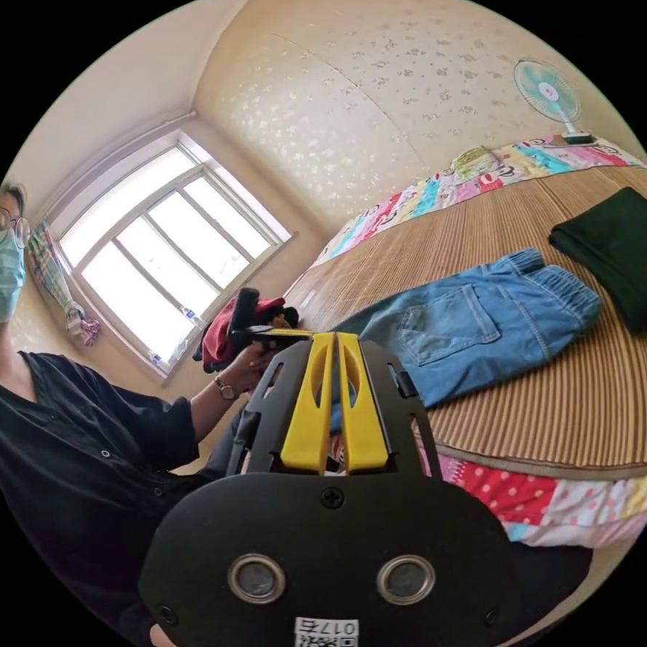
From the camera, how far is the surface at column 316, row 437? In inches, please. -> 2.5 in
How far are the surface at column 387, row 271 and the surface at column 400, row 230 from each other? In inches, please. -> 12.0 in
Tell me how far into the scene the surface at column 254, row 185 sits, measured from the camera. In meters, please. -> 1.797 m
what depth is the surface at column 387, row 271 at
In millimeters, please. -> 564 mm
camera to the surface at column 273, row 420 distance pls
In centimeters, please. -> 6.8 cm
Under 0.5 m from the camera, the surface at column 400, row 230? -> Nope
